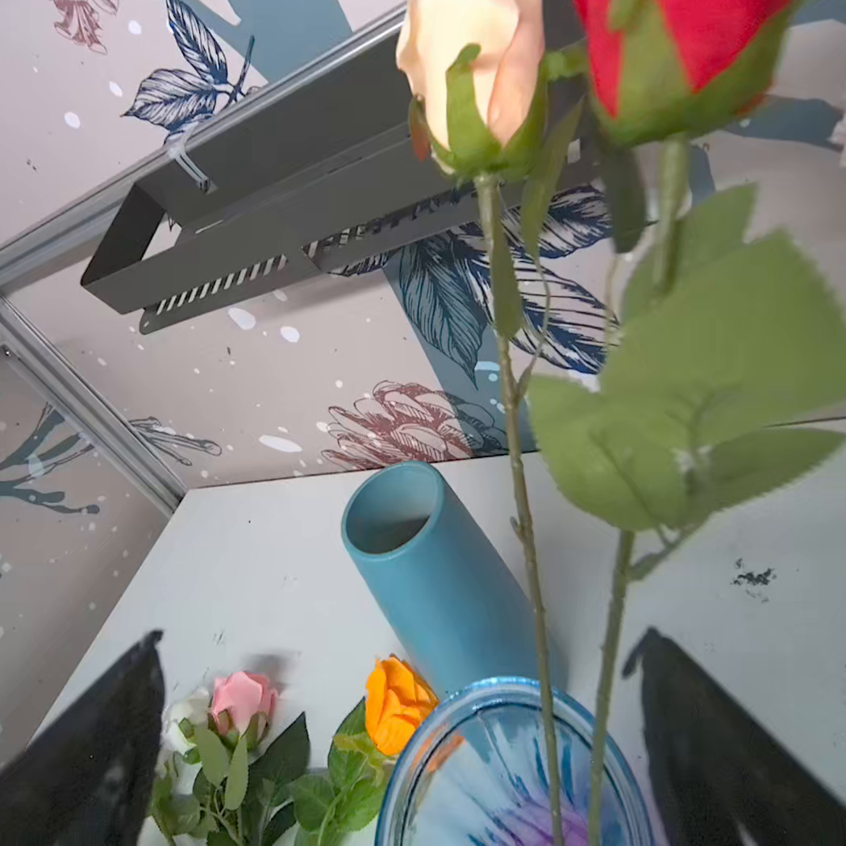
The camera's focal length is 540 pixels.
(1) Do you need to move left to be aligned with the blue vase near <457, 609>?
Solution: No.
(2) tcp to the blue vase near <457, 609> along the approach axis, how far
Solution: ~0.166 m.
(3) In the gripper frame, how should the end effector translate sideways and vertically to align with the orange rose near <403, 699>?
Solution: Right 0.003 m, down 0.326 m.
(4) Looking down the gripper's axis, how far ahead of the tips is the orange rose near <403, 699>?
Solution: ~0.201 m.
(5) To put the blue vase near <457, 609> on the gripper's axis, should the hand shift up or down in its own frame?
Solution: Down.
